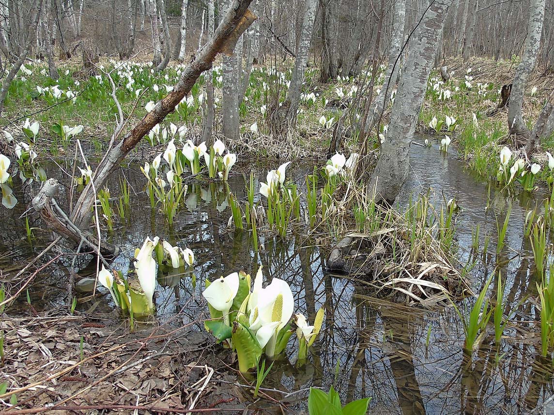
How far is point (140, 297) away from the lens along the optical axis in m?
2.35

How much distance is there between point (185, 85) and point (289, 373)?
5.53 ft

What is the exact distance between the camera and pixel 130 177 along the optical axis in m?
5.64

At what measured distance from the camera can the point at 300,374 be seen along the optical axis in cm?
206

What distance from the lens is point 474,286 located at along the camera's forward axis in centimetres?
288

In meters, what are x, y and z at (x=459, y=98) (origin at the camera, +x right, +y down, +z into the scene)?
(4.26, -2.54, 10.06)

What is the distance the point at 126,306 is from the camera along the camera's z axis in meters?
2.46

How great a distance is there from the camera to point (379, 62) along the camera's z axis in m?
3.87

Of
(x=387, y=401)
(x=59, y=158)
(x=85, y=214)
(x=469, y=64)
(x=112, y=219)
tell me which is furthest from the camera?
(x=469, y=64)

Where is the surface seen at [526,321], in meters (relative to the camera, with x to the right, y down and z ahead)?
(1.39, 0.64, 2.41)

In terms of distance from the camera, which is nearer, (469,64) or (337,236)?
(337,236)

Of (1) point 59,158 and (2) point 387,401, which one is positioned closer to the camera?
(2) point 387,401

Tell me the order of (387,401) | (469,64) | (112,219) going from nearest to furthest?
1. (387,401)
2. (112,219)
3. (469,64)

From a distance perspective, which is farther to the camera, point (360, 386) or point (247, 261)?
point (247, 261)

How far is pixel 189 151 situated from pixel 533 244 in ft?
11.6

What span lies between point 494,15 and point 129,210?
61.1 feet

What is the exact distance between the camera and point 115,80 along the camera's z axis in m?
9.77

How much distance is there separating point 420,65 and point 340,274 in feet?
5.44

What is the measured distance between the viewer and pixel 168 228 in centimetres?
389

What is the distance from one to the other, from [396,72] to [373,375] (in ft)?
14.7

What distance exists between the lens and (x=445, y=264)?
292 cm

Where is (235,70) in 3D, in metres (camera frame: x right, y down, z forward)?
(-0.56, -1.86, 5.85)

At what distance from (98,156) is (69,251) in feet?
10.8
